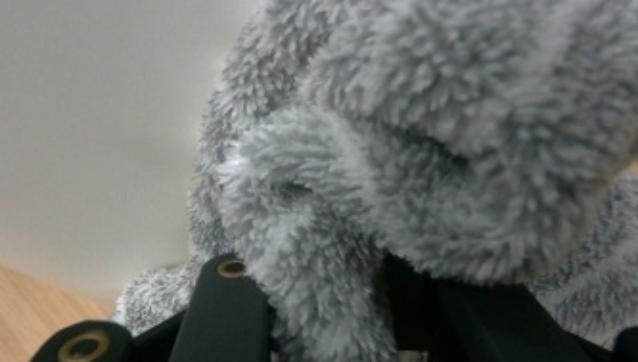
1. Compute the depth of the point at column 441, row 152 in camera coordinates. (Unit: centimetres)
6.5 centimetres, roughly.
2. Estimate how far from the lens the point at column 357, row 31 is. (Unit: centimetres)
The point at column 357, row 31 sits about 6.4 centimetres away.
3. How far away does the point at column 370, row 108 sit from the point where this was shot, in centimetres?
Roughly 6.4 centimetres.
